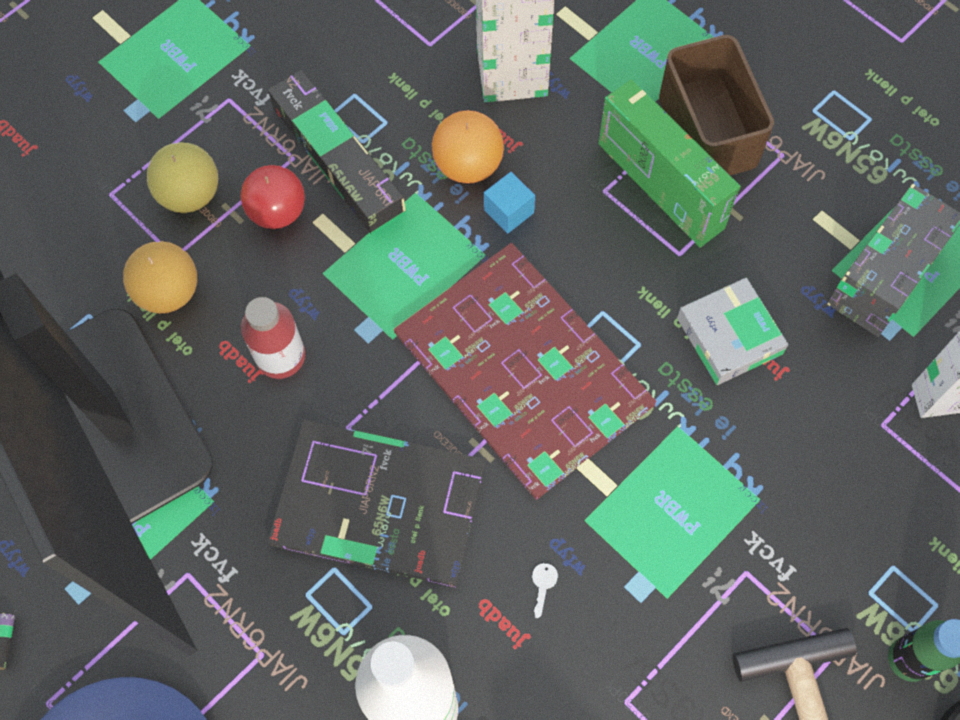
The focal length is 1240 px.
The monitor near (123, 439) lies at roughly 4 feet from the camera.
The bin near (717, 102) lies at roughly 5 feet from the camera.
Pixel (932, 385) lies at roughly 4 feet from the camera.
The hammer near (797, 665) lies at roughly 4 feet from the camera.
Pixel (136, 647) lies at roughly 4 feet from the camera.
Pixel (83, 349) lies at roughly 4 feet from the camera.
Measured from the camera, the block near (509, 202) is 4 feet away.
The z-distance from the camera to pixel (310, 280) is 4 feet.
